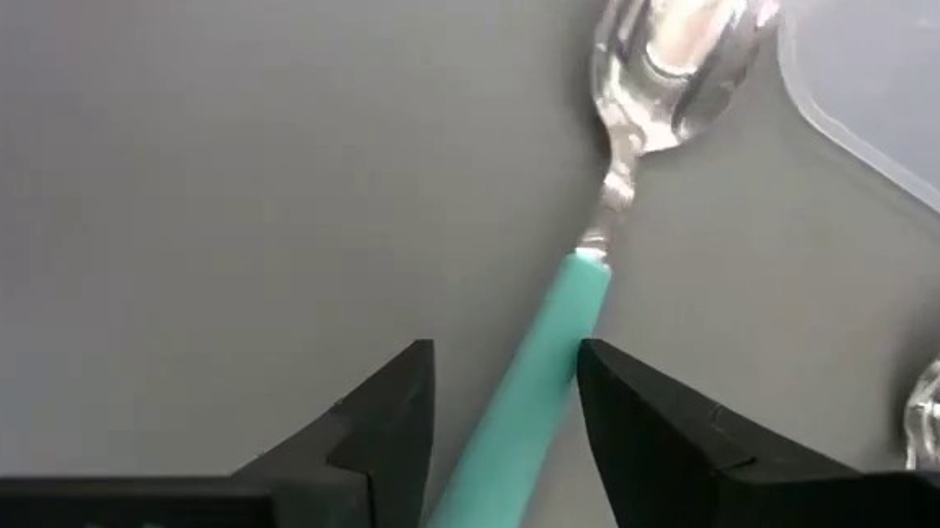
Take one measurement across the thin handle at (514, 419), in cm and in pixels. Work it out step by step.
True span ≈ 1.5 cm
Endpoints: (489, 407), (550, 437)
Span in pixels = √((550 − 489)² + (437 − 407)²) = 68 px
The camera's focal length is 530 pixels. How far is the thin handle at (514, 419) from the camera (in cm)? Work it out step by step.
Depth = focal length × true span / span in pixels = 530 × 1.5 / 68 = 11.7 cm
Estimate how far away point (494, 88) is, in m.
0.125
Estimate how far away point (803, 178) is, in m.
0.139
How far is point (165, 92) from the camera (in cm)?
11.4
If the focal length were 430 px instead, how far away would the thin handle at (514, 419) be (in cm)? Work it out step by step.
Depth = focal length × true span / span in pixels = 430 × 1.5 / 68 = 9.5 cm
